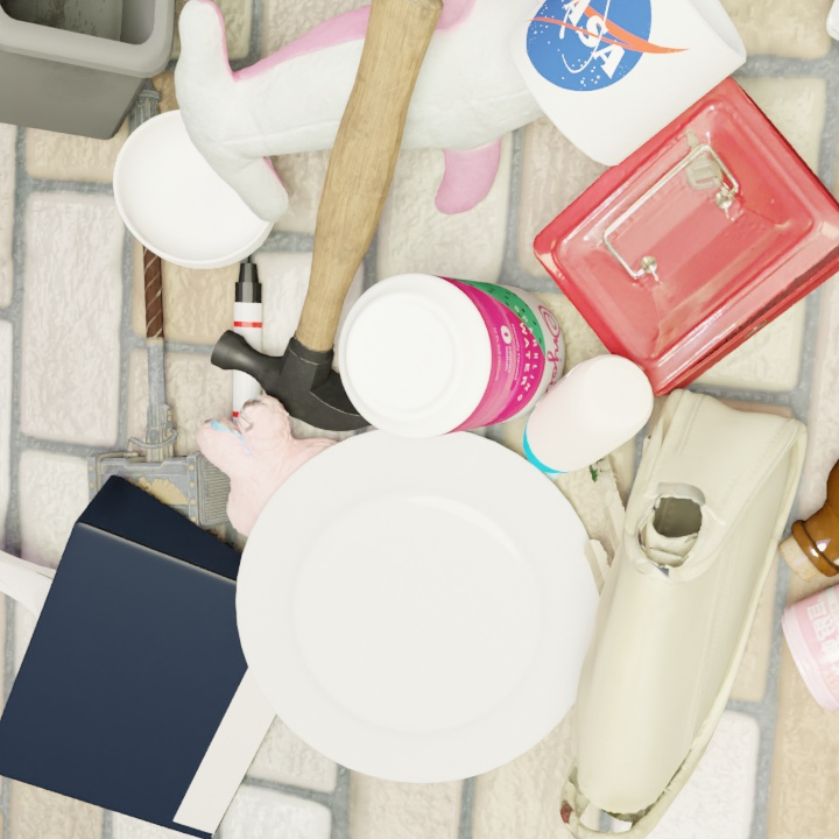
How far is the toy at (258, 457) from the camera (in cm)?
72.8
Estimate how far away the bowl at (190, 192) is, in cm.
73.0
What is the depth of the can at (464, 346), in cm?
63.4
